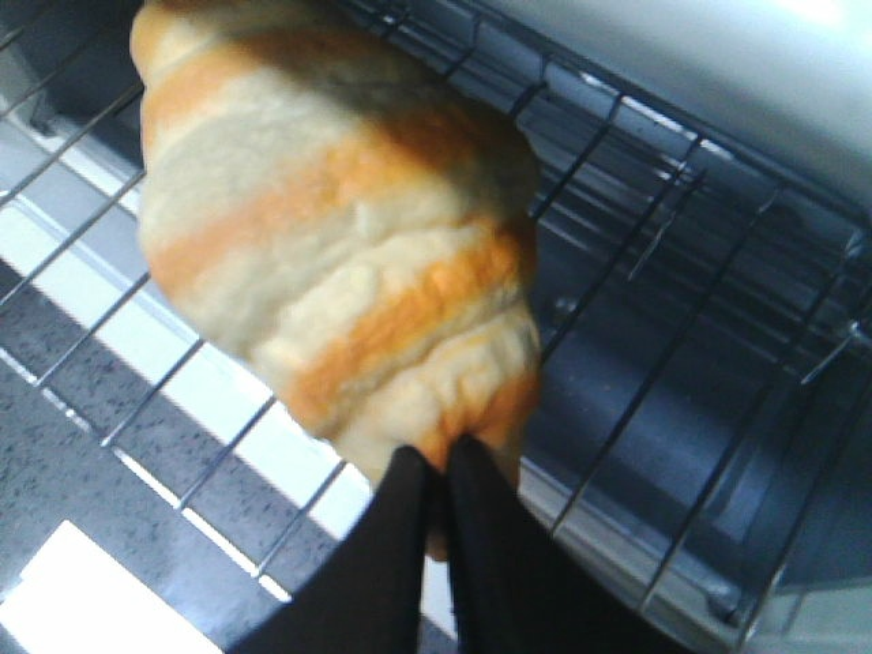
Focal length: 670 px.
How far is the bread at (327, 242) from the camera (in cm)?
12.3
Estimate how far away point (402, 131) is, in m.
0.122
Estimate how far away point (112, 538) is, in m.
0.215
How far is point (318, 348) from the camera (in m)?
0.113
